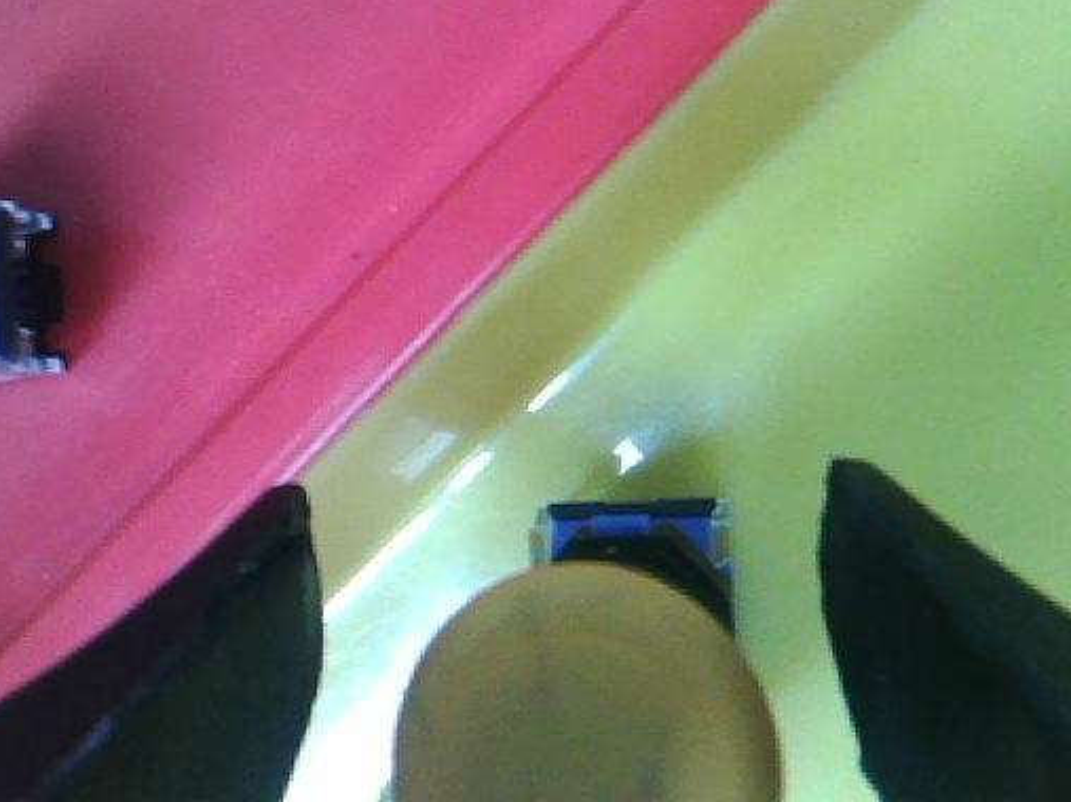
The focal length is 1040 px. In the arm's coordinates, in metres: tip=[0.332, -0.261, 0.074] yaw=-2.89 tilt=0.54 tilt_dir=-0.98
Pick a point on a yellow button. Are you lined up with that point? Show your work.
Yellow button: at (590, 686)
Spot straight below the gripper: (584, 556)
Error right in the image ≈ 0.004 m
Error up in the image ≈ -0.010 m
Image right, in the arm's axes = (cos(yaw), sin(yaw)) = (cos(-2.89), sin(-2.89)) = (-0.969, -0.249)
Image up, in the arm's axes = (-sin(yaw), cos(yaw)) = (0.249, -0.969)
Move = error right × image right + error up × image up = 0.004 × (-0.969, -0.249) + (-0.010) × (0.249, -0.969) = (-0.006, 0.009) m
Target = tip + move = (0.332, -0.261) + (-0.006, 0.009) = (0.326, -0.252) m
Length of the move = √((-0.006)² + 0.009²) = 0.011 m
Lined up (within 0.02 m)? 0.011 < 0.02, so yes
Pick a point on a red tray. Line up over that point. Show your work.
Red tray: at (313, 43)
Spot straight below the gripper: (584, 556)
Error right in the image ≈ -0.058 m
Error up in the image ≈ 0.084 m
Image right, in the arm's axes = (cos(yaw), sin(yaw)) = (cos(-2.89), sin(-2.89)) = (-0.969, -0.249)
Image up, in the arm's axes = (-sin(yaw), cos(yaw)) = (0.249, -0.969)
Move = error right × image right + error up × image up = -0.058 × (-0.969, -0.249) + 0.084 × (0.249, -0.969) = (0.077, -0.067) m
Target = tip + move = (0.332, -0.261) + (0.077, -0.067) = (0.409, -0.328) m
Length of the move = √(0.077² + (-0.067)²) = 0.102 m
Lined up already (within 0.02 m)? 0.102 ≥ 0.02, so no
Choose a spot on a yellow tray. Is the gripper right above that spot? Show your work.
Yellow tray: at (987, 212)
Spot straight below the gripper: (584, 556)
Error right in the image ≈ 0.057 m
Error up in the image ≈ 0.047 m
Image right, in the arm's axes = (cos(yaw), sin(yaw)) = (cos(-2.89), sin(-2.89)) = (-0.969, -0.249)
Image up, in the arm's axes = (-sin(yaw), cos(yaw)) = (0.249, -0.969)
Move = error right × image right + error up × image up = 0.057 × (-0.969, -0.249) + 0.047 × (0.249, -0.969) = (-0.044, -0.060) m
Target = tip + move = (0.332, -0.261) + (-0.044, -0.060) = (0.288, -0.321) m
Length of the move = √((-0.044)² + (-0.060)²) = 0.074 m
Lined up (within 0.02 m)? 0.074 ≥ 0.02, so no
